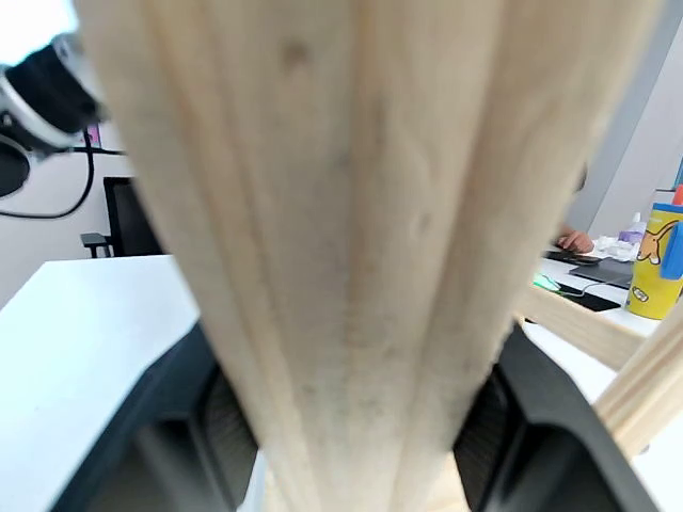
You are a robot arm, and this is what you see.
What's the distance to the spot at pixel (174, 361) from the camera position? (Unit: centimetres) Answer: From the lens, the spot at pixel (174, 361) is about 6.0 cm away.
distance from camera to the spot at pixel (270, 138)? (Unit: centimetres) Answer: In this image, the depth of the spot at pixel (270, 138) is roughly 3.8 cm.
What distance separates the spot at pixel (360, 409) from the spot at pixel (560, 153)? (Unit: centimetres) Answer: The Euclidean distance from the spot at pixel (360, 409) to the spot at pixel (560, 153) measures 5.2 cm.
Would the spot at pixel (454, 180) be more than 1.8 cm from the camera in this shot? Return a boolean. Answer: True
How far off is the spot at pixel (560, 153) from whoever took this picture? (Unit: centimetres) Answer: In this image, the depth of the spot at pixel (560, 153) is roughly 3.9 cm.
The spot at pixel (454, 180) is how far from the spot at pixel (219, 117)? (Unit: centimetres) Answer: Between the spot at pixel (219, 117) and the spot at pixel (454, 180), the distance is 2.9 cm.
